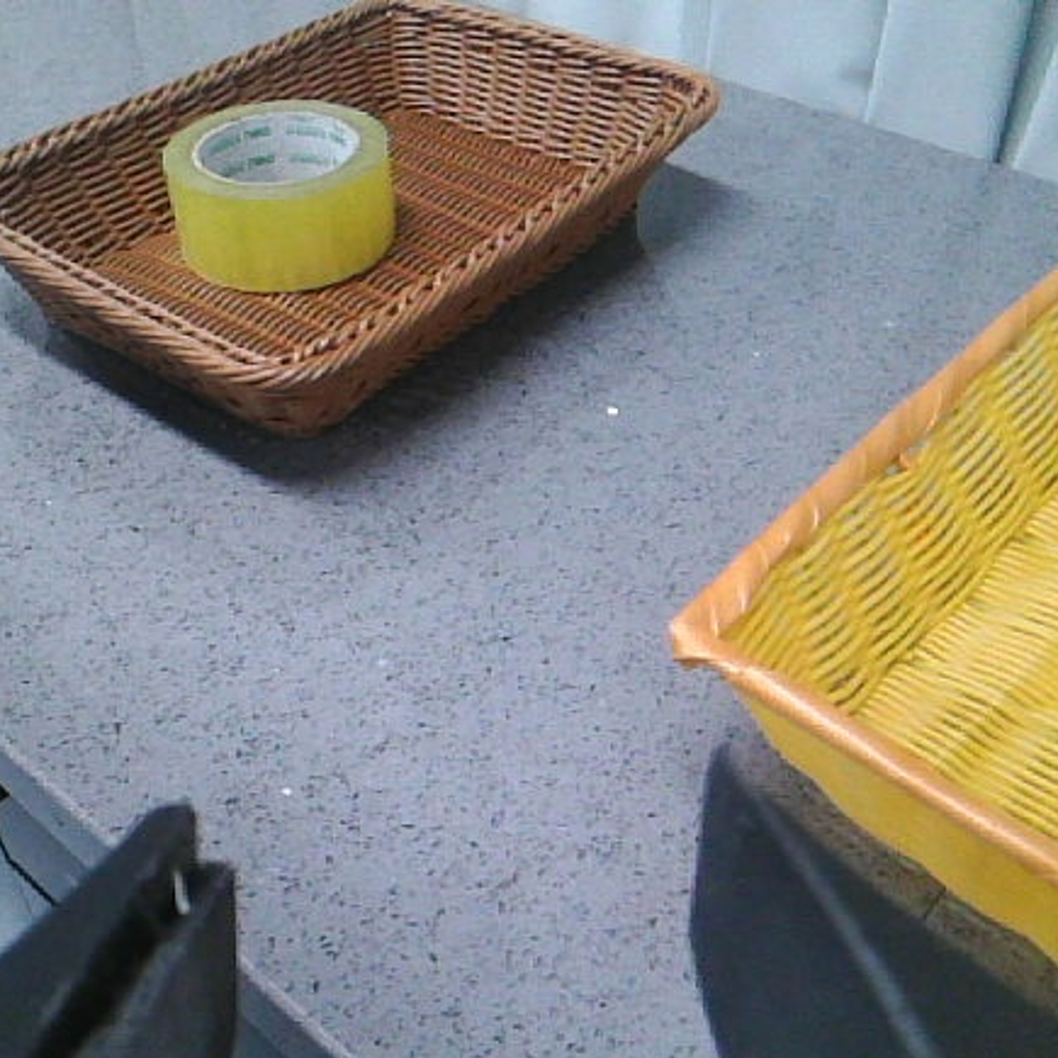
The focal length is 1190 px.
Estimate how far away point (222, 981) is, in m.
0.109
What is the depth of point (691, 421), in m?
0.534
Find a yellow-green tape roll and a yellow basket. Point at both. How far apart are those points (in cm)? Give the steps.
Yellow-green tape roll: at (290, 232), depth ≈ 56.1 cm
Yellow basket: at (944, 633), depth ≈ 42.1 cm
Difference across the image ≈ 30.3 cm
Depth difference = 56.1 - 42.1 = 14.0 cm
Distance = √(difference across the image² + depth difference²) = √(30.3² + 14.0²) = 33.4 cm
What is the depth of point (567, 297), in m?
0.605
